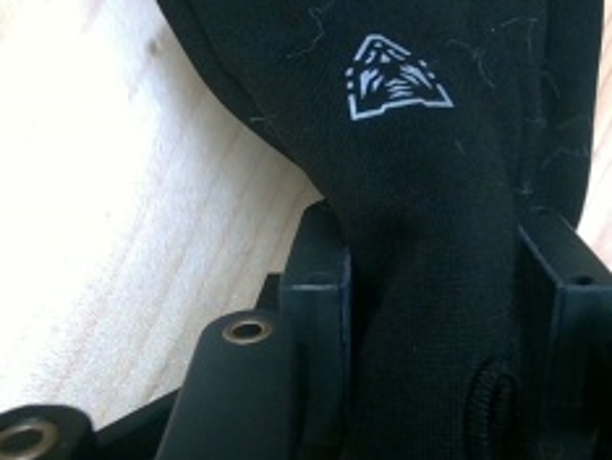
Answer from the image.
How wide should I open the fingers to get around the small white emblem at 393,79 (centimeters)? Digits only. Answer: 1.4
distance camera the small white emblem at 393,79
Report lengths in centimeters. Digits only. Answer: 9.3
